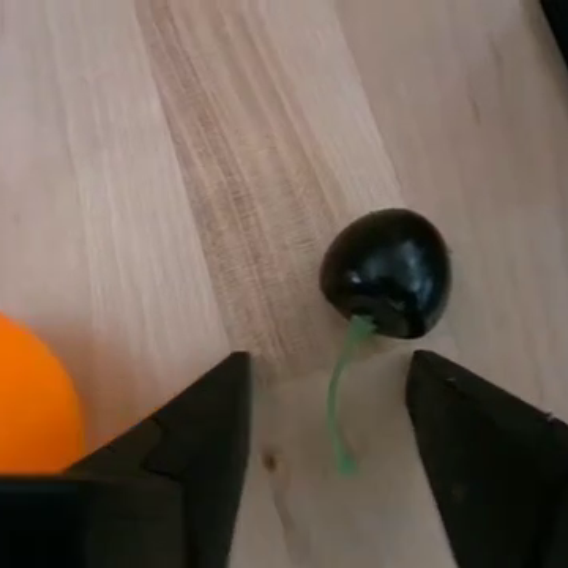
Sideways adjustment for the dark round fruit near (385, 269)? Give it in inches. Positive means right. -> 0.3
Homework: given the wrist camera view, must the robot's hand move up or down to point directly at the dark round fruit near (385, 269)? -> up
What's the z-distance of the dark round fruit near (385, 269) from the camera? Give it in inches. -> 3.3
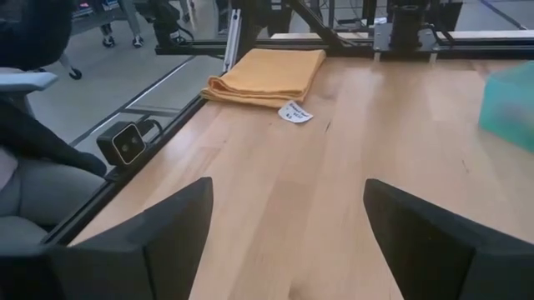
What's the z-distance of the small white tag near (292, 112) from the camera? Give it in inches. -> 17.1
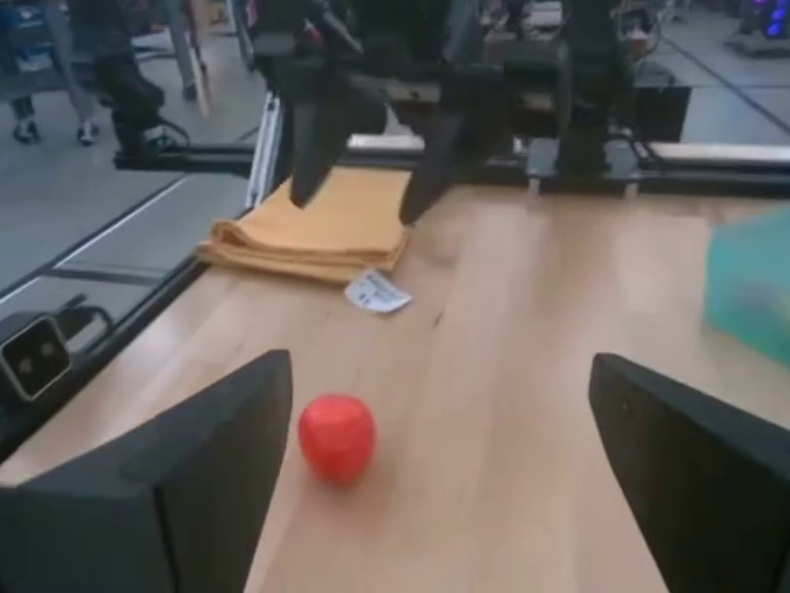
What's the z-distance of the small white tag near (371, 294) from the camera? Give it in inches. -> 17.6
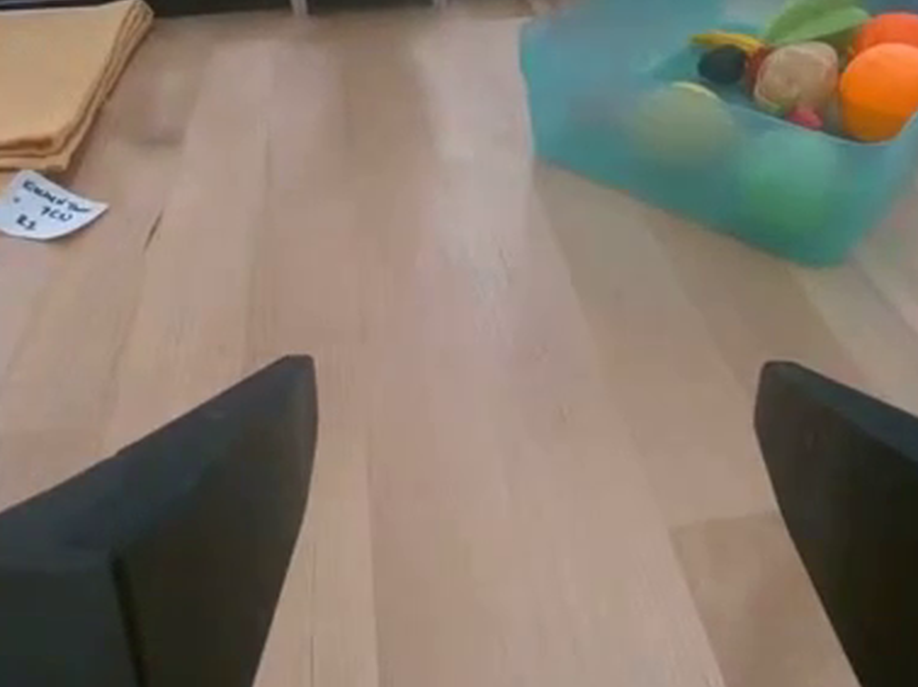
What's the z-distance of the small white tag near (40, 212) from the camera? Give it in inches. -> 15.5
